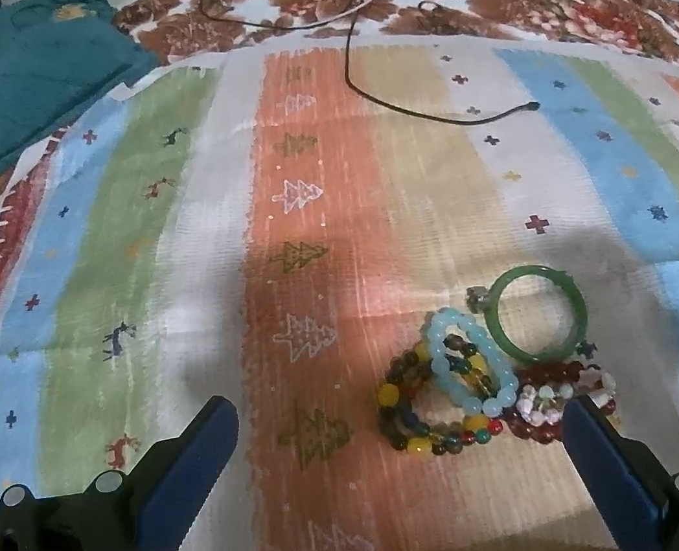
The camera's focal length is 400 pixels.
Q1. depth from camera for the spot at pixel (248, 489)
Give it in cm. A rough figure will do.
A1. 20 cm.

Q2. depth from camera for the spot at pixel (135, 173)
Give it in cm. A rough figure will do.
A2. 37 cm.

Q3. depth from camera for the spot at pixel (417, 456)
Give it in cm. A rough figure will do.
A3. 21 cm.

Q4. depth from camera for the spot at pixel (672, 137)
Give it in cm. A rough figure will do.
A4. 37 cm.

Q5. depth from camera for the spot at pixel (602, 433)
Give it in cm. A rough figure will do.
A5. 8 cm.

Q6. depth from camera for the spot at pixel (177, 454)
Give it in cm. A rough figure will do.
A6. 8 cm.

